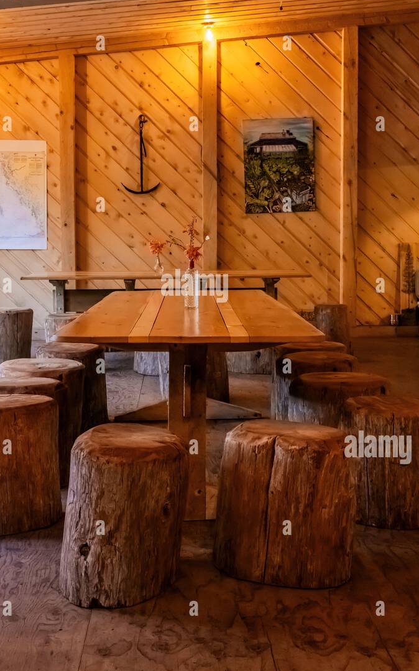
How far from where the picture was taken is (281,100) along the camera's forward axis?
321 inches

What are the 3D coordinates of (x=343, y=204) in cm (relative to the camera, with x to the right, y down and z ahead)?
(142, -139, 805)

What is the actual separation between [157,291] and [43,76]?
4422 millimetres

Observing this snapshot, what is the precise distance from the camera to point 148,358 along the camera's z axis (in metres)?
6.21

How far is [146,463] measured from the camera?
2317 mm

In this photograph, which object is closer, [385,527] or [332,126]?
[385,527]

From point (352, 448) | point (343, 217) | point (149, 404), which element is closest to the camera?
point (352, 448)

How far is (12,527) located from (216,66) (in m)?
6.34

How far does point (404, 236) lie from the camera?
27.1 ft

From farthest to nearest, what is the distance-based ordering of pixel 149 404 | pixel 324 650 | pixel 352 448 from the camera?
pixel 149 404 → pixel 352 448 → pixel 324 650

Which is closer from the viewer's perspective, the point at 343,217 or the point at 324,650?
the point at 324,650

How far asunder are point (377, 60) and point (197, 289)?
5031mm

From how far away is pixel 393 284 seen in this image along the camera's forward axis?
834 centimetres

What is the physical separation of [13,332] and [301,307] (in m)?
3.26

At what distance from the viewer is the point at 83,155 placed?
8.29m

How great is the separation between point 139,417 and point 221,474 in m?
2.05

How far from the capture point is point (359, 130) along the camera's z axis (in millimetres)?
8186

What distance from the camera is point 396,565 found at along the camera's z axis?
2629mm

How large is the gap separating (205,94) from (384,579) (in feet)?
21.4

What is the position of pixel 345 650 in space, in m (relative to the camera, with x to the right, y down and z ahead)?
(0.36, 0.84, 2.06)

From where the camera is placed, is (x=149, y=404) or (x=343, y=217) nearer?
(x=149, y=404)

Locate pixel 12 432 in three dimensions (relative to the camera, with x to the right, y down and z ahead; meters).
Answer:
(-0.74, 0.36, 2.82)

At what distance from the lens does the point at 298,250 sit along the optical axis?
8.30 m
